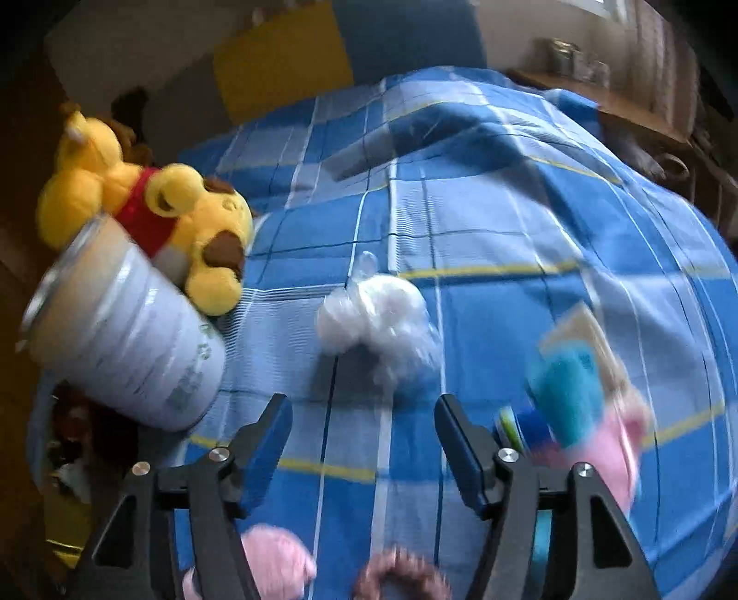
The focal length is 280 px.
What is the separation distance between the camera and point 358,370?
0.203 m

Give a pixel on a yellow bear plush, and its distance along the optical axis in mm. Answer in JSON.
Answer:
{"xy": [152, 217], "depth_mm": 181}

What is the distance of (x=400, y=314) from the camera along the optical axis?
174 mm

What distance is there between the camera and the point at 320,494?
16.1 centimetres

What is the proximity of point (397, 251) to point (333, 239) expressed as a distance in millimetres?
72

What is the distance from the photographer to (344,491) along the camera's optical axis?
0.159m

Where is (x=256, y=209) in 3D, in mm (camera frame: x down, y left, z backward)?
(-183, 172, -412)

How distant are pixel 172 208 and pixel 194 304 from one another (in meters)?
0.089

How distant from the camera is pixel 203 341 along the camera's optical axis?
0.695 feet

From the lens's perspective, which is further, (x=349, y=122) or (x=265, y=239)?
(x=349, y=122)

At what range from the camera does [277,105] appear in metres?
0.591

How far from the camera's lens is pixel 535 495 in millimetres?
54

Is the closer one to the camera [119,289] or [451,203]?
[119,289]

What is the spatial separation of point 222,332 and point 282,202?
25.7 centimetres

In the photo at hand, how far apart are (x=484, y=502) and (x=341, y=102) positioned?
719 mm

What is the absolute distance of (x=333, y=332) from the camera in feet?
0.611

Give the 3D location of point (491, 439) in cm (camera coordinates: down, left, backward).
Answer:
(3.8, -4.3, -8.1)

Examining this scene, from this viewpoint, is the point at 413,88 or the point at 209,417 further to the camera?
the point at 413,88
